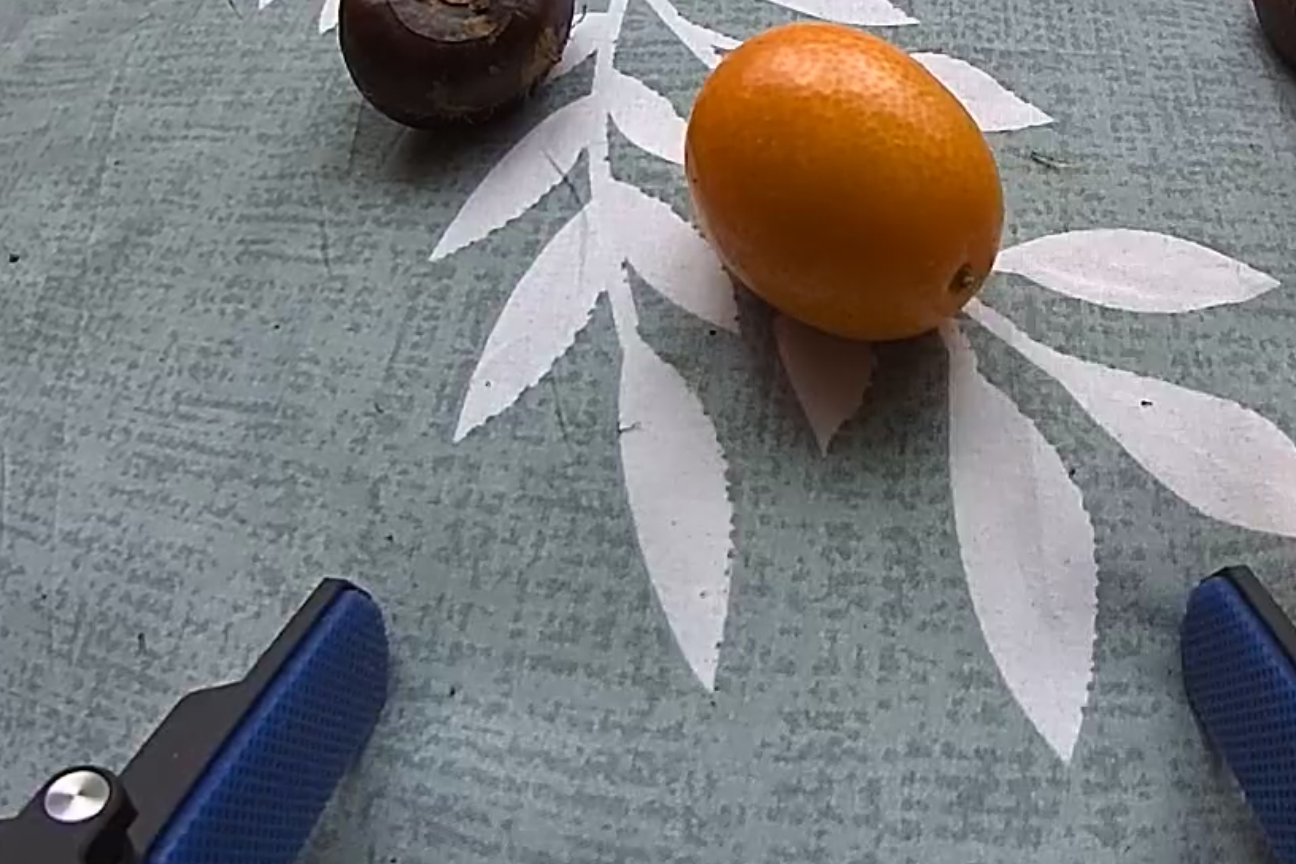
Operator: Set the gripper width for the small orange located at x=840, y=180: how wide is it?
Robot: Approximately 4.2 centimeters
Operator: Work out whether the small orange located at x=840, y=180 or the dark purple fruit located at x=453, y=21 is the more distant one.
Robot: The dark purple fruit
